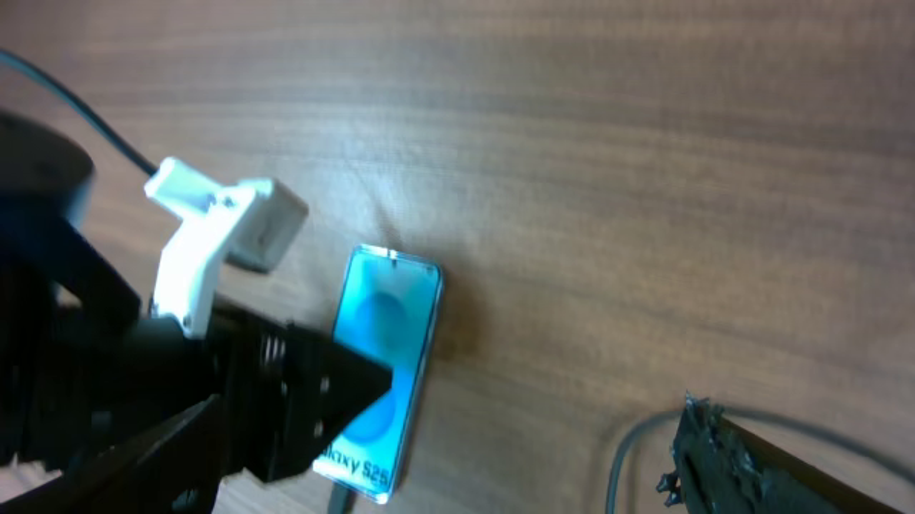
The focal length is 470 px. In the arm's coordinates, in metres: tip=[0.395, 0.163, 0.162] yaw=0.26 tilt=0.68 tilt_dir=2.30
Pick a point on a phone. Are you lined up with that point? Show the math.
Phone: at (395, 283)
Where the gripper would land if lowered vertically: (562, 367)
Gap right in the picture ~ -0.100 m
Gap up in the picture ~ 0.049 m
Picture right, in the arm's axes = (cos(yaw), sin(yaw)) = (cos(0.26), sin(0.26)) = (0.966, 0.257)
Picture up, in the arm's axes = (-sin(yaw), cos(yaw)) = (-0.257, 0.966)
Move = gap right * picture right + gap up * picture up = -0.100 * (0.966, 0.257) + 0.049 * (-0.257, 0.966) = (-0.109, 0.022) m
New position = tip + move = (0.395, 0.163) + (-0.109, 0.022) = (0.286, 0.185) m
Distance to move = sqrt((-0.109)**2 + 0.022**2) = 0.111 m
Lined up (within 0.02 m)? 0.111 >= 0.02, so no
